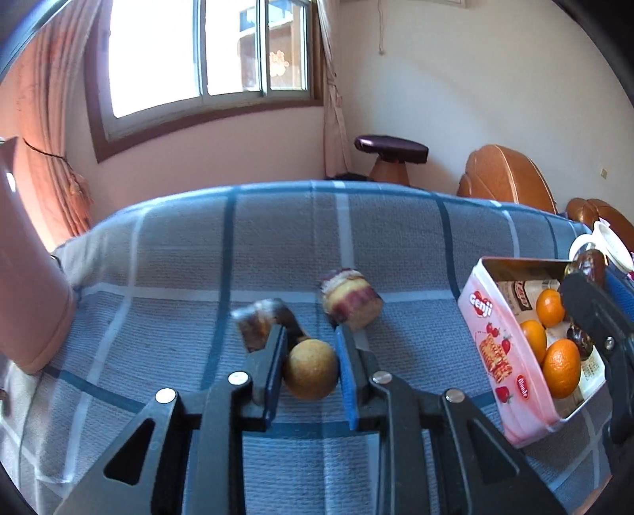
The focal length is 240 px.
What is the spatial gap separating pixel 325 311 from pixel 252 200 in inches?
4.87

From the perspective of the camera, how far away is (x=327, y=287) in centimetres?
17.0

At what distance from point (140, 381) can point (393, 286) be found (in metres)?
0.222

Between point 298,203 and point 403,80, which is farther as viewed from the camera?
point 403,80

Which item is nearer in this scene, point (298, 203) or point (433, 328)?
point (433, 328)

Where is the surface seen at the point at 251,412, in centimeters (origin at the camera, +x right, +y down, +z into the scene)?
(-1.9, 4.5, 6.7)

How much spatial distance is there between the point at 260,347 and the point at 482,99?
246.4cm

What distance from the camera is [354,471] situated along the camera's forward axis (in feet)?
0.320

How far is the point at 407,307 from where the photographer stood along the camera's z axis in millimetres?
190

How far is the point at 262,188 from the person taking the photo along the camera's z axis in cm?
22.6

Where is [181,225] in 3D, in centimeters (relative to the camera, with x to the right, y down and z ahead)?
(-12.3, -4.4, 20.8)

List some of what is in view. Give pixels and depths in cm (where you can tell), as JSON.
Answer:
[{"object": "pink jug", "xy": [28, 277]}, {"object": "blue checked cloth", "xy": [178, 258], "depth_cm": 20.0}, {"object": "brown chunk", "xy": [260, 323], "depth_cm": 13.8}, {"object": "tan round fruit", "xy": [310, 370], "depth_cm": 9.4}]

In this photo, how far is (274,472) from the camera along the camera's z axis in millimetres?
98

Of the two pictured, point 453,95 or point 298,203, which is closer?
point 298,203

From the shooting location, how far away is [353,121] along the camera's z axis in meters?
2.017

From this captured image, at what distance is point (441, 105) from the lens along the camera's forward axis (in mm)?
1543

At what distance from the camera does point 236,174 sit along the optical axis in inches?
50.72

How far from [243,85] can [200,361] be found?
1.611 metres
